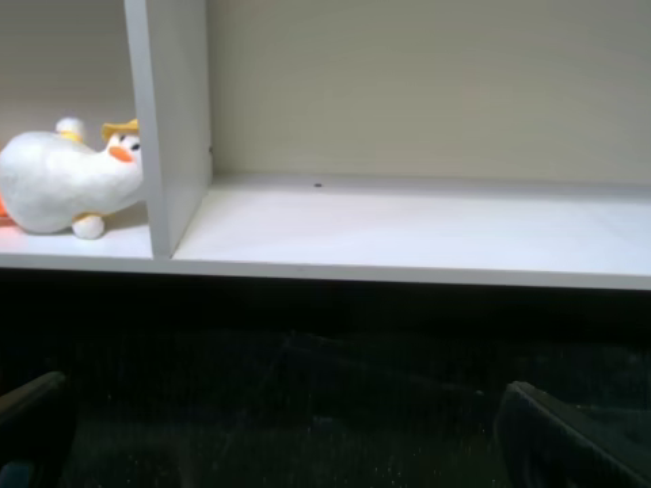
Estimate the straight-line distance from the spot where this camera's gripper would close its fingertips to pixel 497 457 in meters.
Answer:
0.240

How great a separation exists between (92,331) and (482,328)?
1.099 feet

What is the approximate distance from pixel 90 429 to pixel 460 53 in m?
0.442

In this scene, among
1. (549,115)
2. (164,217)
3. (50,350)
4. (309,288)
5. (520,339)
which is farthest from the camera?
(549,115)

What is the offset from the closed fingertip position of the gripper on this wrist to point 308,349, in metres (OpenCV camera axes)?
(-0.006, 0.054, 0.262)

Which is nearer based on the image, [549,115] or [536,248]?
[536,248]

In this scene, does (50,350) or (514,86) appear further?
(514,86)

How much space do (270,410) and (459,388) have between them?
0.139 meters

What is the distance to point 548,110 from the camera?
0.461m

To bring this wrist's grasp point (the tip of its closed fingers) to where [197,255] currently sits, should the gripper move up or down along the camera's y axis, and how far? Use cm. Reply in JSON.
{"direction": "up", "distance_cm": 2.3}

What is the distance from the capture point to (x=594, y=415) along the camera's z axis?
31.9cm

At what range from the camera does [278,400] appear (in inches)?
12.24

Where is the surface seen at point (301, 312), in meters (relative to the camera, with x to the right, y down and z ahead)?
(-0.022, 0.062, 0.404)

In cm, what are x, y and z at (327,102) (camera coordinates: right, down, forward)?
(0.1, -14.2, 44.7)

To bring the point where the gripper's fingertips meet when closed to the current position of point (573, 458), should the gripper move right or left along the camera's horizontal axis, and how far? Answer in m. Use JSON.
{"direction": "right", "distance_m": 0.049}

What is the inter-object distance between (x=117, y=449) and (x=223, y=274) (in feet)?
0.425

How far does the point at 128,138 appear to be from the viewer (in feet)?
1.050

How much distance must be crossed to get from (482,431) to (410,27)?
0.348 metres

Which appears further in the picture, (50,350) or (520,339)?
(520,339)

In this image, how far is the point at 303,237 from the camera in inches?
13.59

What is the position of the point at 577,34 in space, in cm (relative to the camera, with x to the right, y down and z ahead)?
(23.2, -19.4, 43.3)

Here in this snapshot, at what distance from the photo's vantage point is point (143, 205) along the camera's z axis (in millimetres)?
366

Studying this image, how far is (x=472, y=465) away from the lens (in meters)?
0.277

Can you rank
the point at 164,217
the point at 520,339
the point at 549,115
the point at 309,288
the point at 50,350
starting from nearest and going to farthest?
the point at 164,217, the point at 50,350, the point at 520,339, the point at 309,288, the point at 549,115

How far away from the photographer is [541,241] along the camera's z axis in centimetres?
36.7

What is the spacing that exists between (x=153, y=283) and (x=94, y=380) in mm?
129

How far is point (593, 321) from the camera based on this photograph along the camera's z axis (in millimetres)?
411
